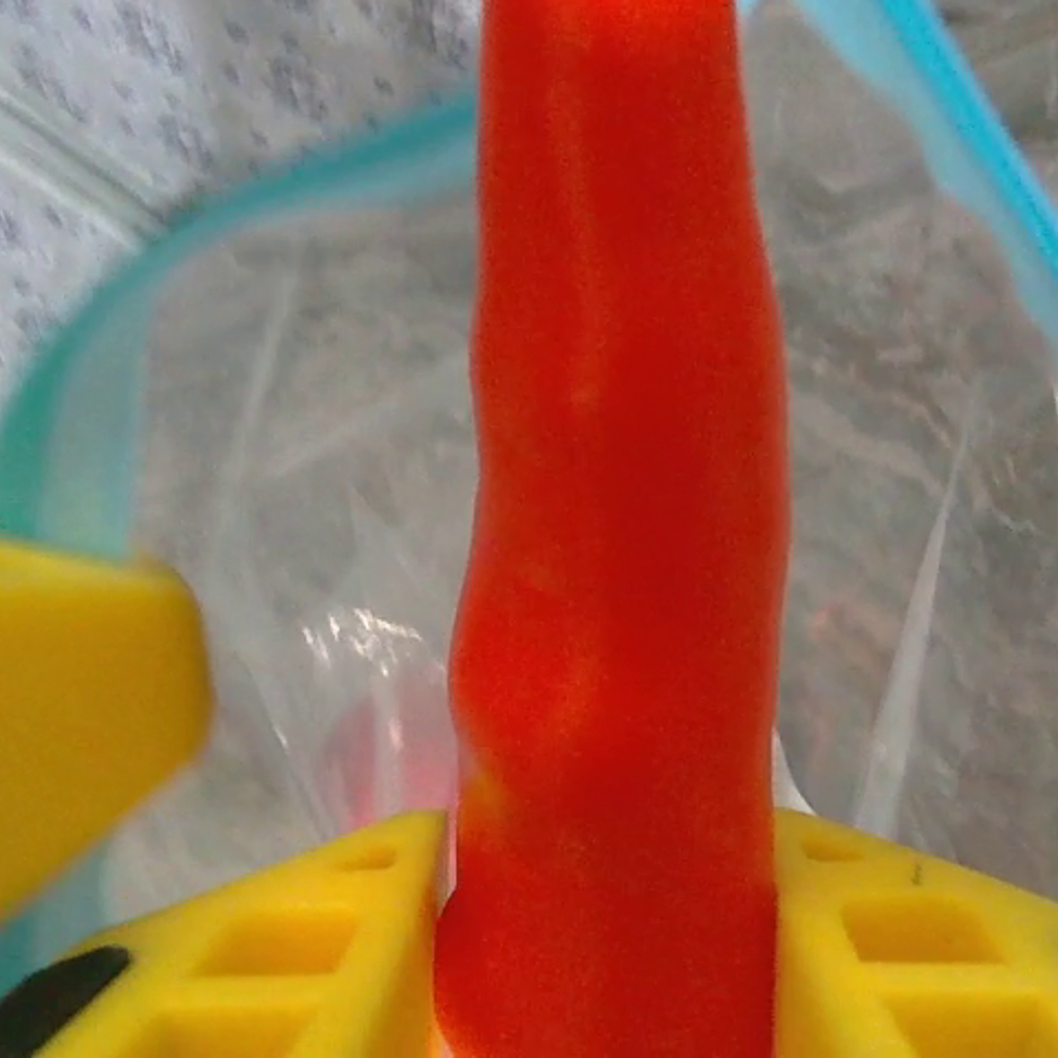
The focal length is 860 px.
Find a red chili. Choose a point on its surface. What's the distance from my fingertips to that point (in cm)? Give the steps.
Where the fingertips would meet: at (599, 855), depth ≈ 9.3 cm
Red chili: at (609, 926), depth ≈ 6.9 cm
Ahead = object depth - fingertip depth = 6.9 - 9.3 = -2.4 cm
Right of the fingertips ≈ 0.1 cm
Down from the fingertips ≈ -0.4 cm
Total distance = √(ahead² + right² + down²) = √((-2.4)² + 0.1² + (-0.4)²) = 2.4 cm
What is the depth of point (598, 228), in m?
0.07
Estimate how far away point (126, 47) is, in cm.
52.7
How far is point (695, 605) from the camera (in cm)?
6.9
